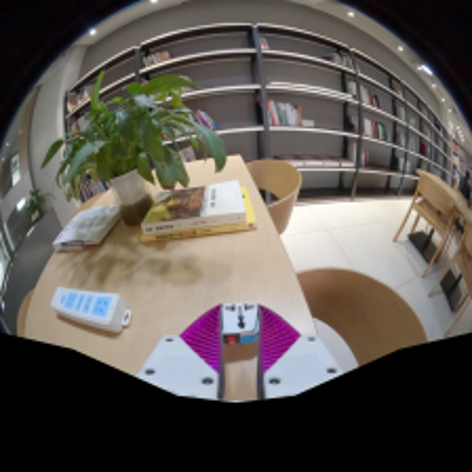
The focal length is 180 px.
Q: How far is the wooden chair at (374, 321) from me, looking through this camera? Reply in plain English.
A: The camera is 22.4 centimeters from the wooden chair at (374, 321).
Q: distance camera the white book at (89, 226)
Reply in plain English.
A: The depth is 38.1 centimeters.
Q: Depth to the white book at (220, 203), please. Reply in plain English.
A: The camera is 36.1 centimeters from the white book at (220, 203).
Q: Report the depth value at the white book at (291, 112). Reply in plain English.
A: Its depth is about 142.6 centimeters.
